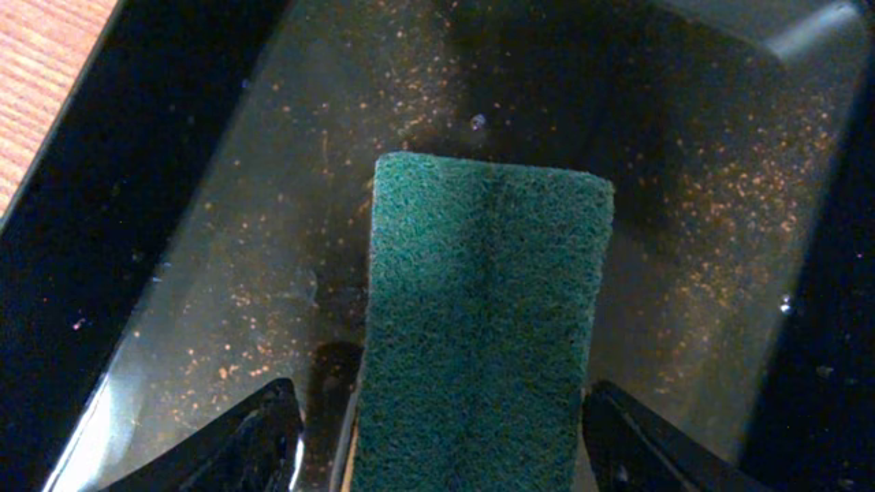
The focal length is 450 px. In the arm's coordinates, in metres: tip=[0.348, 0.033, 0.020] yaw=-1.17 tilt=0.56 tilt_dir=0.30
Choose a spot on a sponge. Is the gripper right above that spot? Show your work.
Sponge: at (481, 301)
Where the gripper would land: (436, 404)
Gap right in the picture ≈ 0.009 m
Gap up in the picture ≈ 0.022 m
Picture right, in the arm's axes = (cos(yaw), sin(yaw)) = (cos(-1.17), sin(-1.17)) = (0.390, -0.921)
Picture up, in the arm's axes = (-sin(yaw), cos(yaw)) = (0.921, 0.390)
Move = gap right × picture right + gap up × picture up = 0.009 × (0.390, -0.921) + 0.022 × (0.921, 0.390) = (0.024, 0.000) m
Goal = tip + move = (0.348, 0.033) + (0.024, 0.000) = (0.372, 0.033) m
Length of the move = √(0.024² + 0.000²) = 0.024 m
Lined up (within 0.02 m)? 0.024 ≥ 0.02, so no
